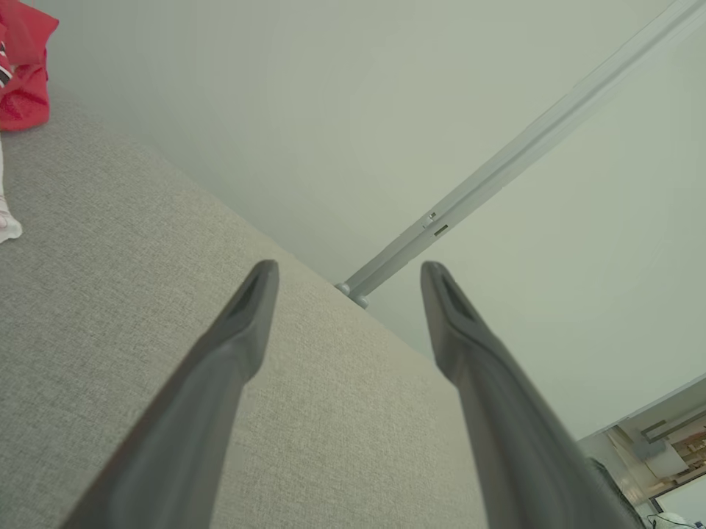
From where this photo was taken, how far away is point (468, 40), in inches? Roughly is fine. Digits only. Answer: 23
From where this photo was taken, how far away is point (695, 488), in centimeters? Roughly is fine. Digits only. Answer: 311
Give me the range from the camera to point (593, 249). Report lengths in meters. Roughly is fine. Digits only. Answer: 0.85
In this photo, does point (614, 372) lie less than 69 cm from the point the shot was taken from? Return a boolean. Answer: False
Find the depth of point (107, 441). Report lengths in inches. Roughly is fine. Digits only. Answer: 7
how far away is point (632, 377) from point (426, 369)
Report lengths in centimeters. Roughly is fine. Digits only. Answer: 92
